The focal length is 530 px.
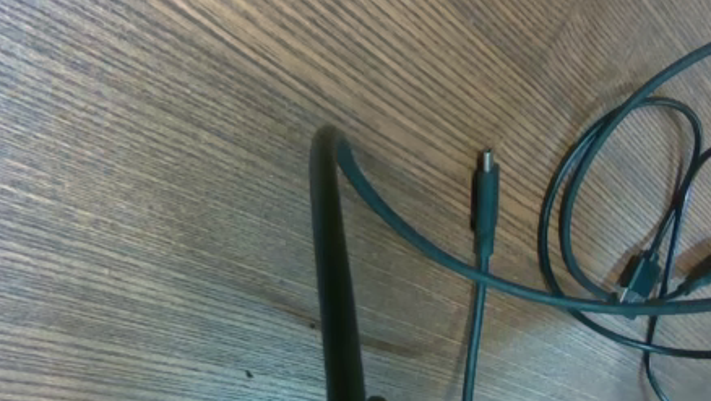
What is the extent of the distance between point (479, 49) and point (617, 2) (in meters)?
0.065

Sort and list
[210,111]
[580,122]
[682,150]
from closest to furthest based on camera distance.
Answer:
[210,111]
[580,122]
[682,150]

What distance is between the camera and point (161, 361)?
0.157m

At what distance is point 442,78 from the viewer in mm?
172

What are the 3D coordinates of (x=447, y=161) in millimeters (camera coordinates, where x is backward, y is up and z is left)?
(-183, 13, -32)

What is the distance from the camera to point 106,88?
130mm

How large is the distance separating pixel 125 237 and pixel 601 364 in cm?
24.4

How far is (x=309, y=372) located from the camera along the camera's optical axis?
0.602ft

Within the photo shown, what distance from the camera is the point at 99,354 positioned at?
148mm

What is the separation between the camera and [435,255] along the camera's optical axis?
0.190m

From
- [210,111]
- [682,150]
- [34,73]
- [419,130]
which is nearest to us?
[34,73]

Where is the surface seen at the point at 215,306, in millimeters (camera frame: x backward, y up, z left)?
(-159, -32, 43)

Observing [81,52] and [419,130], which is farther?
[419,130]

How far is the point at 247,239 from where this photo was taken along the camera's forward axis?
0.158 meters

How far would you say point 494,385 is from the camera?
234 millimetres

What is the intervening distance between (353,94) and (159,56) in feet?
0.179

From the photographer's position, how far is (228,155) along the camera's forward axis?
0.148 m

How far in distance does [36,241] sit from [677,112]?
0.251 m

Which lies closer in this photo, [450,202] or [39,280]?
[39,280]

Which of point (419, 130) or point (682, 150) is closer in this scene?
point (419, 130)

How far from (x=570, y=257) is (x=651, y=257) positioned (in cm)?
6.2

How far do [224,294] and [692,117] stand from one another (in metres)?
0.217

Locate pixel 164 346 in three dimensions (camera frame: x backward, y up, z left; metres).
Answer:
(-0.156, -0.044, 0.057)
